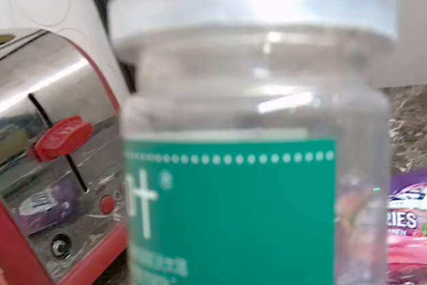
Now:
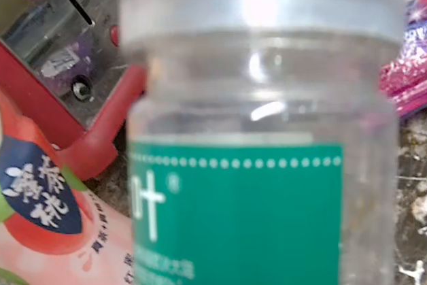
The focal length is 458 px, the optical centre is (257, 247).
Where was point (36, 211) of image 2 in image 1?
out of view
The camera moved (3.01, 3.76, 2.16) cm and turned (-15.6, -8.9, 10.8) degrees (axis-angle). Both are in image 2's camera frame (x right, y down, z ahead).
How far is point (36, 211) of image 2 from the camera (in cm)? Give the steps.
Same point in image 1: out of view, so can't triangulate
Depth ≈ 19.5 cm
